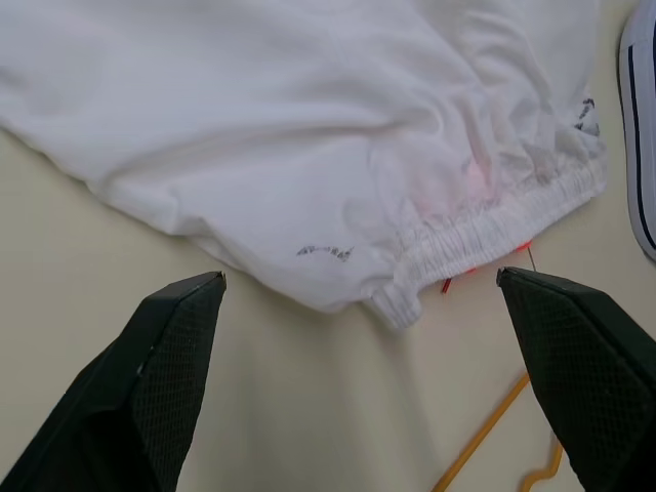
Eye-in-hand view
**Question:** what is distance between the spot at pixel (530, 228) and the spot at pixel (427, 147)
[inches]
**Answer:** They're about 3.7 inches apart.

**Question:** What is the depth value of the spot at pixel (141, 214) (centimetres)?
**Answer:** It's about 17.7 centimetres away.

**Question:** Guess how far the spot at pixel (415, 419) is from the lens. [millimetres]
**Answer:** 212 millimetres from the camera.

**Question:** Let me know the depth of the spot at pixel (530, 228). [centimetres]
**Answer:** Maybe 26.3 centimetres.

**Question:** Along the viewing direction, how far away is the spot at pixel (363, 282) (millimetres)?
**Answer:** Roughly 197 millimetres.

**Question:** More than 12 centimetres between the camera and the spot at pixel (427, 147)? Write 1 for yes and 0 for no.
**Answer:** 1

